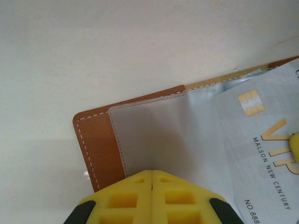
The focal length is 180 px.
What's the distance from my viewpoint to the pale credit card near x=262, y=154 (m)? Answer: Roughly 0.09 m.
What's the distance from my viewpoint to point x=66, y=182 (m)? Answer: Roughly 0.10 m.
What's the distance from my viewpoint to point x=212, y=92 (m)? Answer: Roughly 0.09 m.
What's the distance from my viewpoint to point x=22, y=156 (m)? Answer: Roughly 0.10 m.
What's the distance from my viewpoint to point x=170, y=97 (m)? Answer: Roughly 0.09 m.
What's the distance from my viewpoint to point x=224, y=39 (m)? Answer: Roughly 0.09 m.
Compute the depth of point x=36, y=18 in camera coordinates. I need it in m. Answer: 0.09 m, roughly.
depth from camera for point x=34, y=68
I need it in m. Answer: Approximately 0.09 m.
